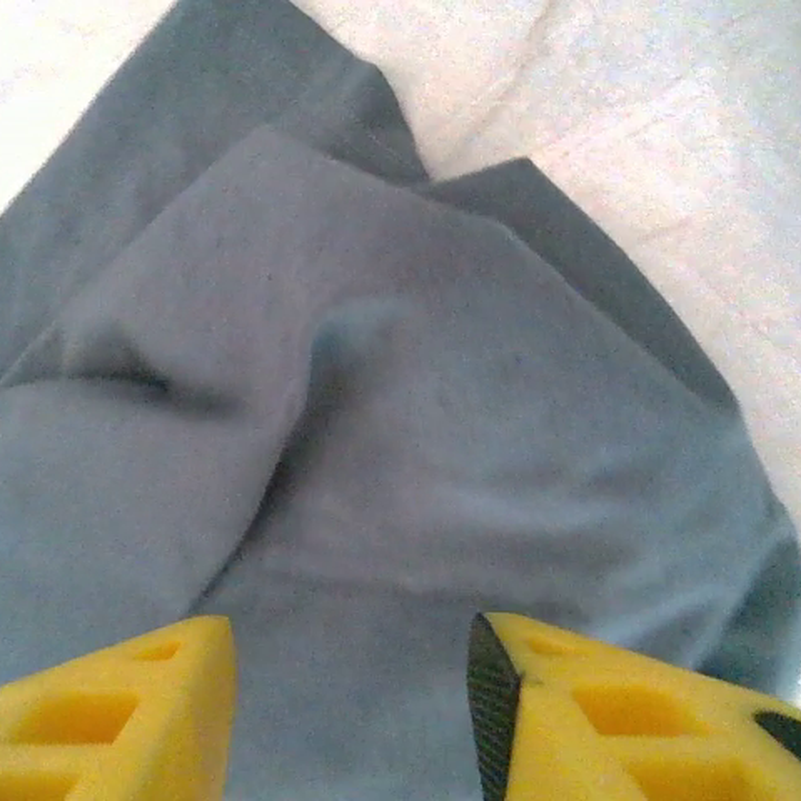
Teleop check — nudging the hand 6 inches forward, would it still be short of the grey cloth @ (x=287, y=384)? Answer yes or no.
no
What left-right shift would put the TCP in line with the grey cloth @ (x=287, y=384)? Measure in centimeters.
1.7 centimeters to the left
